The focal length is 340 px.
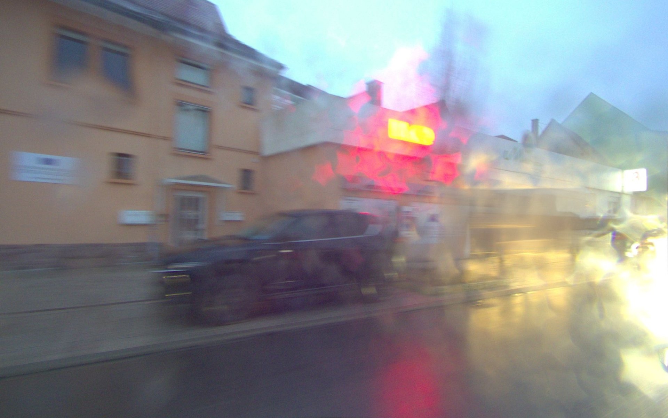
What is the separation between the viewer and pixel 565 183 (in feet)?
55.6

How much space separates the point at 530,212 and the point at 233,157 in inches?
603

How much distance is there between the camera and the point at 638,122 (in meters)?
31.3

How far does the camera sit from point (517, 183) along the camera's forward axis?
14257 millimetres

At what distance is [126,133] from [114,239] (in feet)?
9.98

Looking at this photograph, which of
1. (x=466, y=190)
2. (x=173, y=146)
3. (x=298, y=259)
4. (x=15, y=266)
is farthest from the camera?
(x=466, y=190)

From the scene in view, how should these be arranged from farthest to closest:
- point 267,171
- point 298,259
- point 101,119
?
point 267,171 → point 101,119 → point 298,259

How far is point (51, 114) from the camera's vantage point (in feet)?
29.7

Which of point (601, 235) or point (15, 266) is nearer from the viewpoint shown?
point (15, 266)

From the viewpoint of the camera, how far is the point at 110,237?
9990mm

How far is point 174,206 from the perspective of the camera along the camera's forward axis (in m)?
11.3

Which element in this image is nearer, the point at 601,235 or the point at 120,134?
the point at 120,134

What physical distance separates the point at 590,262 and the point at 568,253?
665 millimetres

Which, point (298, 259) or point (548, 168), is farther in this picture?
point (548, 168)

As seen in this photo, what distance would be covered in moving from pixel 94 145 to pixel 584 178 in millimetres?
23363

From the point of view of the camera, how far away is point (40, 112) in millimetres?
8893

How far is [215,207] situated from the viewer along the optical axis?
39.4ft

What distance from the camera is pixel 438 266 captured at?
8404 millimetres

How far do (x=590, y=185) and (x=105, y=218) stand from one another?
24.3m

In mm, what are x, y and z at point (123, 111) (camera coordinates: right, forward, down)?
(-6339, 10190, -2864)

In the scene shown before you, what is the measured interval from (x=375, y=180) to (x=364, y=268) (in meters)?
5.67

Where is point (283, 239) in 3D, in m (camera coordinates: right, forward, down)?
(-0.83, 5.34, 0.42)

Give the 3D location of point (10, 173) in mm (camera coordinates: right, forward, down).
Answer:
(-8151, 8561, -912)
